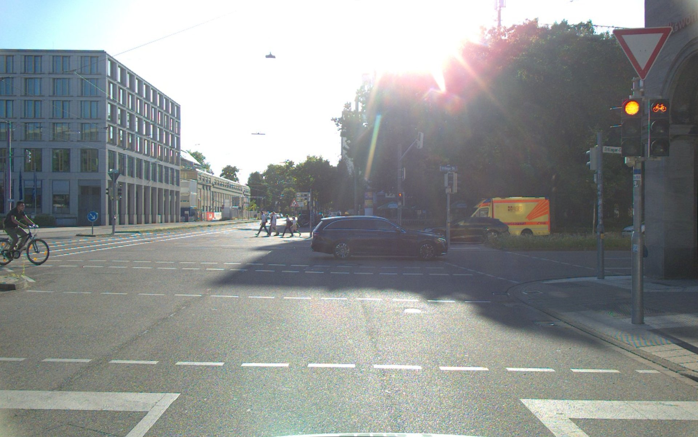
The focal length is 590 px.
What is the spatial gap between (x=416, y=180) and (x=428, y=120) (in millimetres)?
4933

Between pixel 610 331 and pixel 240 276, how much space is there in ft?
30.0

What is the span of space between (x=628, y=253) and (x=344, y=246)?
1113 cm

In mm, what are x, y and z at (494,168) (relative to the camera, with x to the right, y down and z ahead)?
(10993, -3516, 46215)

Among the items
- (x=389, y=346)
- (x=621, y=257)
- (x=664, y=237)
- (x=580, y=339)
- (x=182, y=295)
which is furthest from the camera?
(x=621, y=257)

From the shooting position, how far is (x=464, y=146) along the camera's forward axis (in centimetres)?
4292

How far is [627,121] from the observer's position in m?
8.52

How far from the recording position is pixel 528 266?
18.4 m

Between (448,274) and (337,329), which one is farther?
(448,274)

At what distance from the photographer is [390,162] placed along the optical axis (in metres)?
48.6

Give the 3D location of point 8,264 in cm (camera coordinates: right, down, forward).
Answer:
(-1013, 139, 1716)

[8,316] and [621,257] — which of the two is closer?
[8,316]

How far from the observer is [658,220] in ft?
46.2

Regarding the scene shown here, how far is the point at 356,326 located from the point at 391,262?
438 inches

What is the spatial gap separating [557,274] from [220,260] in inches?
409

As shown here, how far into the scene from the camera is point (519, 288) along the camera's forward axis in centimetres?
1316

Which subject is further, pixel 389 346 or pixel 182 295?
pixel 182 295

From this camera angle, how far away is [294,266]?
58.3ft

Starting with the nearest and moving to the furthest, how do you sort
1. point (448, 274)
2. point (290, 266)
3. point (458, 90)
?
point (448, 274) < point (290, 266) < point (458, 90)

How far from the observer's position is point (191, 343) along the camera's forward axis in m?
7.17

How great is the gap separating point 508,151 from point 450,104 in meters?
5.43

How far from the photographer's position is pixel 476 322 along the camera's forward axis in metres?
9.04

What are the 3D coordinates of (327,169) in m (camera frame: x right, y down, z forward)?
(-3.60, -5.72, 77.17)
